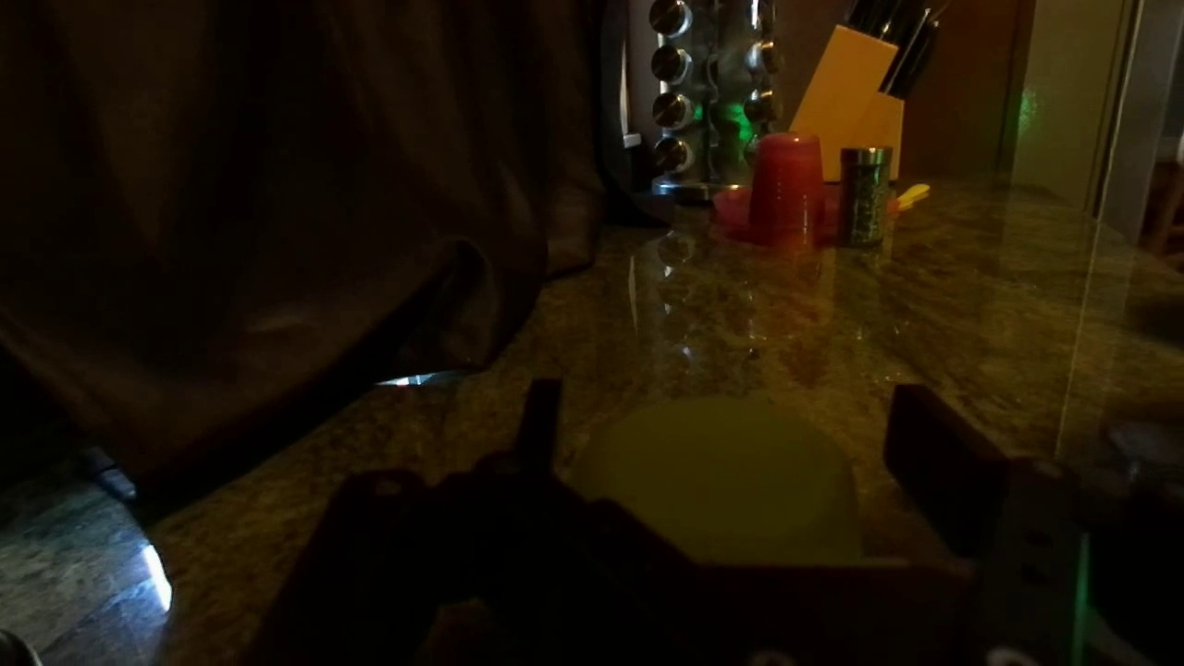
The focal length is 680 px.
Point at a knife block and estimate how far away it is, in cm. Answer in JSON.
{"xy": [848, 112], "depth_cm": 96.3}
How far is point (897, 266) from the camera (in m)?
0.57
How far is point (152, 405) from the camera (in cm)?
27.1
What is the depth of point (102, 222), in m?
0.32
